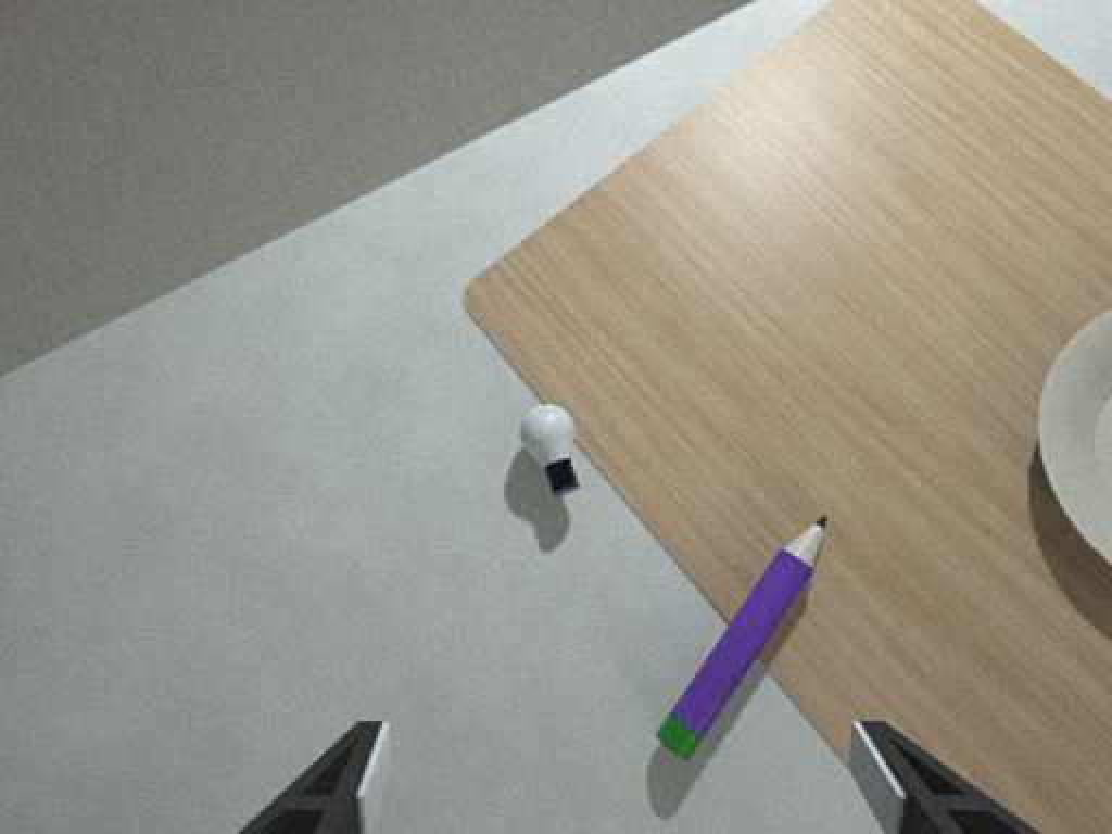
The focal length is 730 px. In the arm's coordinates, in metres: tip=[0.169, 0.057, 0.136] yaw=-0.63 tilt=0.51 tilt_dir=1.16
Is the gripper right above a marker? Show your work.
Marker: at (741, 643)
Going straight down, the gripper lands at: (635, 668)
Error right in the image ≈ 0.046 m
Error up in the image ≈ 0.012 m
Image right, in the arm's axes = (cos(yaw), sin(yaw)) = (cos(-0.63), sin(-0.63)) = (0.808, -0.589)
Image up, in the arm's axes = (-sin(yaw), cos(yaw)) = (0.589, 0.808)
Move = error right * image right + error up * image up = 0.046 * (0.808, -0.589) + 0.012 * (0.589, 0.808) = (0.044, -0.017) m
Goal = tip + move = (0.169, 0.057) + (0.044, -0.017) = (0.213, 0.040) m
Distance to move = sqrt(0.044^2 + (-0.017)^2) = 0.047 m
Lined up (within 0.02 m)? 0.047 >= 0.02, so no
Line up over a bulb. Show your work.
Bulb: at (552, 446)
Going straight down, the gripper lands at: (635, 668)
Error right in the image ≈ -0.035 m
Error up in the image ≈ 0.098 m
Image right, in the arm's axes = (cos(yaw), sin(yaw)) = (cos(-0.63), sin(-0.63)) = (0.808, -0.589)
Image up, in the arm's axes = (-sin(yaw), cos(yaw)) = (0.589, 0.808)
Move = error right * image right + error up * image up = -0.035 * (0.808, -0.589) + 0.098 * (0.589, 0.808) = (0.029, 0.100) m
Goal = tip + move = (0.169, 0.057) + (0.029, 0.100) = (0.198, 0.157) m
Distance to move = sqrt(0.029^2 + 0.100^2) = 0.104 m
Lined up already (within 0.02 m)? 0.104 >= 0.02, so no
